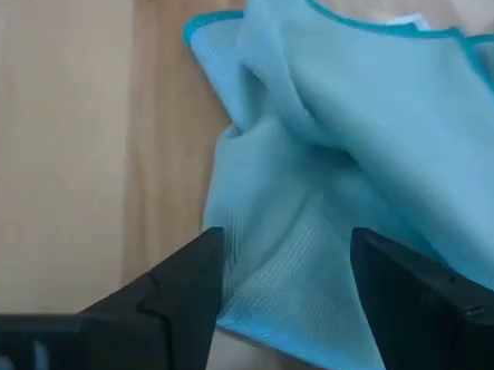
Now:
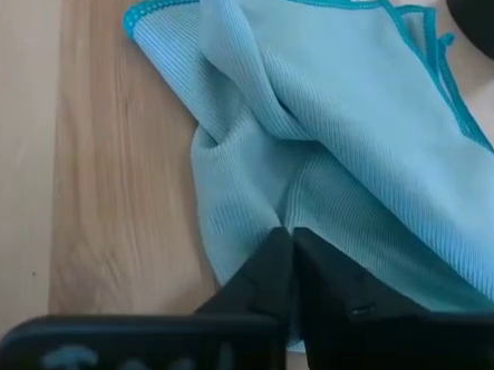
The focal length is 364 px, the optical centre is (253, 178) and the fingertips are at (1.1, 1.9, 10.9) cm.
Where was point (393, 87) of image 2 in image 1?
[453, 116]
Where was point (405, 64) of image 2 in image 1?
[472, 94]
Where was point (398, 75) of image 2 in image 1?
[460, 102]
